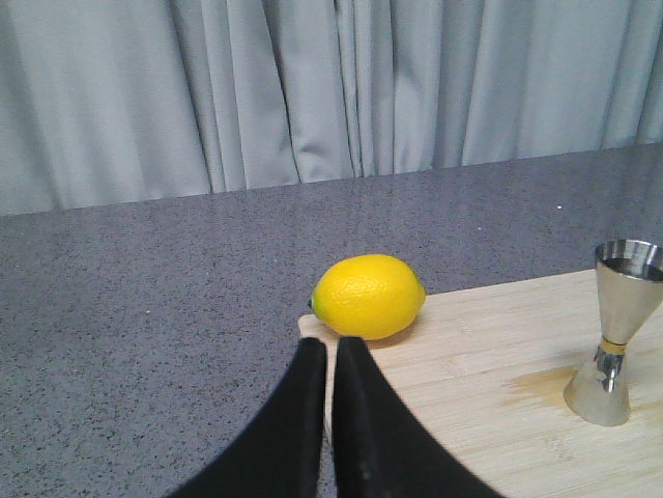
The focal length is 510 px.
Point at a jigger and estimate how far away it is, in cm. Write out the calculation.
Location: (618, 331)
Endpoints: (595, 423), (636, 240)
Apparent size = √((636 - 595)² + (423 - 240)²) = 188 px
True size ≈ 12.3 cm
Depth = focal length · true size / apparent size = 510 · 12.3 / 188 = 33.4 cm
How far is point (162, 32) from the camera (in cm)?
60.1
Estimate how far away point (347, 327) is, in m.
0.39
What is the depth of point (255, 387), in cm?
39.3
